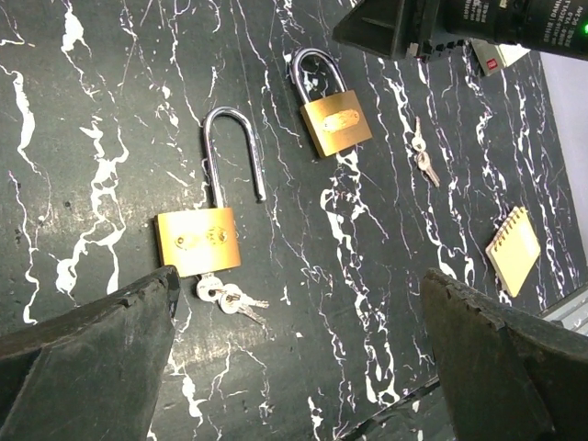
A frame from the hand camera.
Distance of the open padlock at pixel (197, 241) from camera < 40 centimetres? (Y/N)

Y

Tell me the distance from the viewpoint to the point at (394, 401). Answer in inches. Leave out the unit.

15.0

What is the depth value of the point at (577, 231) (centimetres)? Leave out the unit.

65.8

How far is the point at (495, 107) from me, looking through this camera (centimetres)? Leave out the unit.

56.3

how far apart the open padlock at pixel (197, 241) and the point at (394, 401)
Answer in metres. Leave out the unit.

0.252

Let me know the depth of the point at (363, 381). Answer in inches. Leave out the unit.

14.3

